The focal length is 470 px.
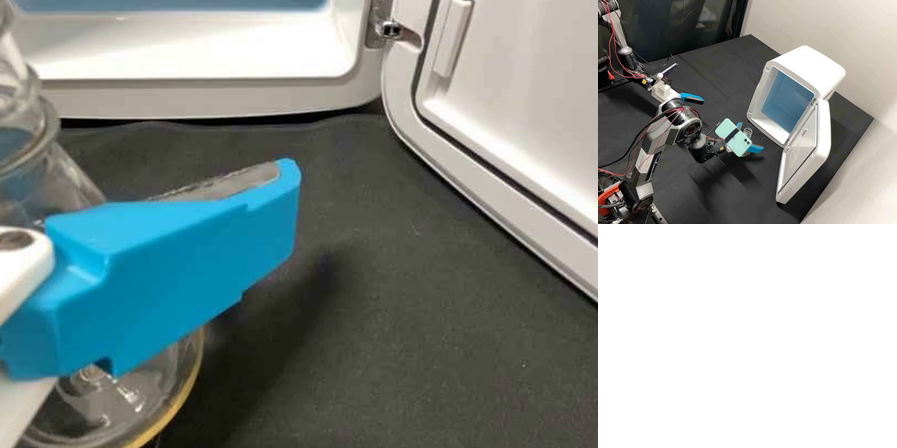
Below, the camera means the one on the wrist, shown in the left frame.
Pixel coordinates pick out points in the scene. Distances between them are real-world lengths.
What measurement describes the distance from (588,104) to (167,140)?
22.7 cm

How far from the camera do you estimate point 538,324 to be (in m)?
0.21

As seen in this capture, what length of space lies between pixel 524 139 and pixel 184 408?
0.624 feet

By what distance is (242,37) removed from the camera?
0.33 meters

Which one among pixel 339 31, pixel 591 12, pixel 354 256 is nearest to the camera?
pixel 591 12

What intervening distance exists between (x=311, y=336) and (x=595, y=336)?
125 mm

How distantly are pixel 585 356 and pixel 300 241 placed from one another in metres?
0.14

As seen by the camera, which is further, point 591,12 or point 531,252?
point 531,252

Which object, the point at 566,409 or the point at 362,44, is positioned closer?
the point at 566,409

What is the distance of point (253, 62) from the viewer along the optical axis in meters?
0.31

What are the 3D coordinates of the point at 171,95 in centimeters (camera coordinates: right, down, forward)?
(-8.0, -8.1, 30.3)

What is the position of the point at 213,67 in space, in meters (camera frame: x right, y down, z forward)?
(-0.053, -0.099, 0.305)

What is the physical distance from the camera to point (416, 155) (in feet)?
0.96

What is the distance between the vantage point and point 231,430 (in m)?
0.18

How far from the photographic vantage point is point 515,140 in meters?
0.23

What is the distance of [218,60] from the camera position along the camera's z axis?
0.31 m

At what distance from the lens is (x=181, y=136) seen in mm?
306

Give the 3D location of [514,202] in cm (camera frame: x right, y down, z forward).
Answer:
(10.6, -1.0, 23.7)

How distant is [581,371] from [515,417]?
0.131 ft

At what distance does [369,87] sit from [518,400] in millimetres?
202

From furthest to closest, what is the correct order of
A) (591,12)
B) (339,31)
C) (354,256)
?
1. (339,31)
2. (354,256)
3. (591,12)

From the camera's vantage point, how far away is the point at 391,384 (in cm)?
19.2

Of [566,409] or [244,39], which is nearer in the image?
[566,409]
